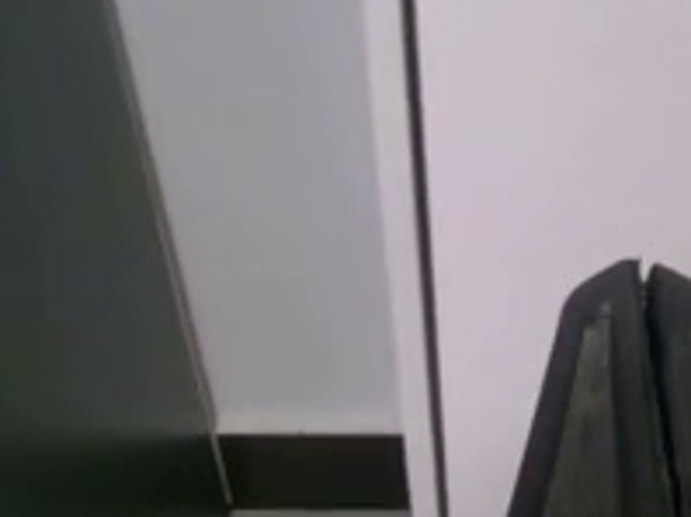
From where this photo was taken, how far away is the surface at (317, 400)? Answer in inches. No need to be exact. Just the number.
34
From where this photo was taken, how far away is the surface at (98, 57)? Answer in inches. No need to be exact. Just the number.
26
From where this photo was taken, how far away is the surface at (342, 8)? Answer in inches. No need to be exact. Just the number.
26
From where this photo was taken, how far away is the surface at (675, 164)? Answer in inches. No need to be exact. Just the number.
14
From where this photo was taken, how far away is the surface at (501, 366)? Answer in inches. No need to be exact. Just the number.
16
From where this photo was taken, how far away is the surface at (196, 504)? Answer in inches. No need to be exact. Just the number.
33
